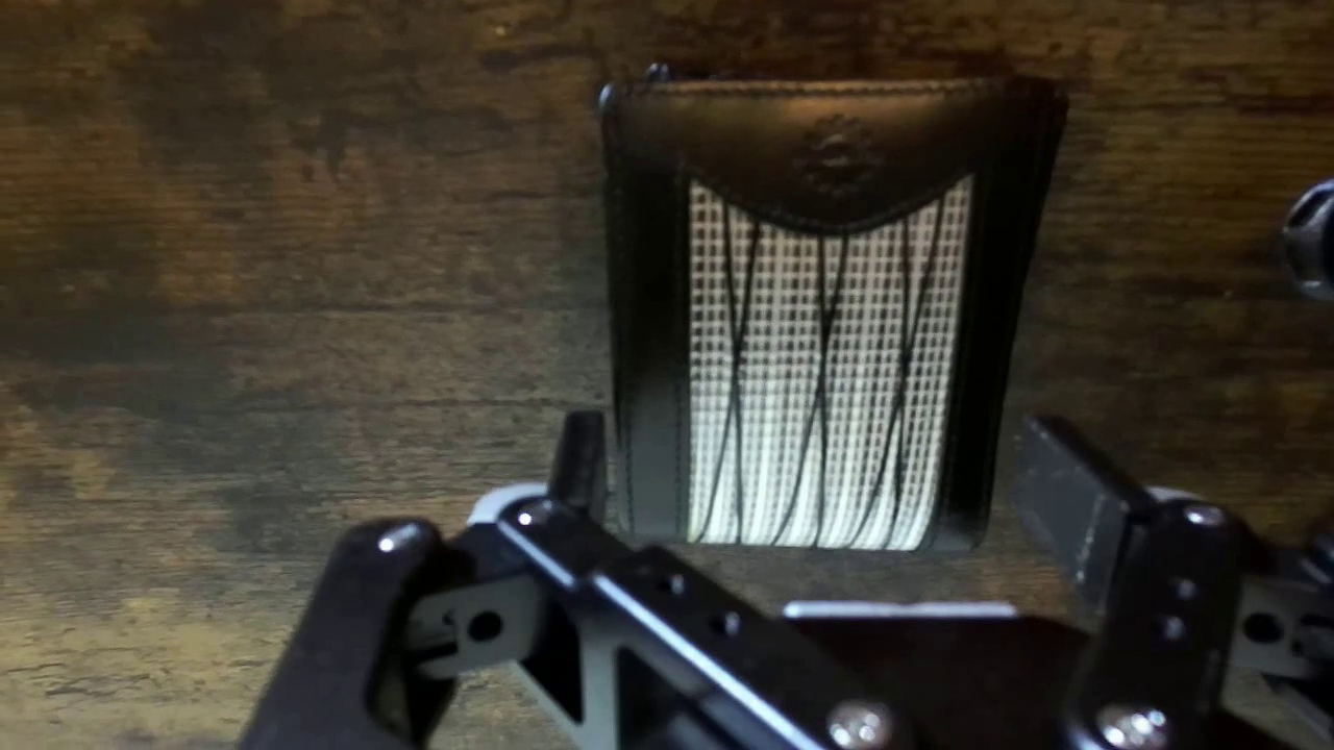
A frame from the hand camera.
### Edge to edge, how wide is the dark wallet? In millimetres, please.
88

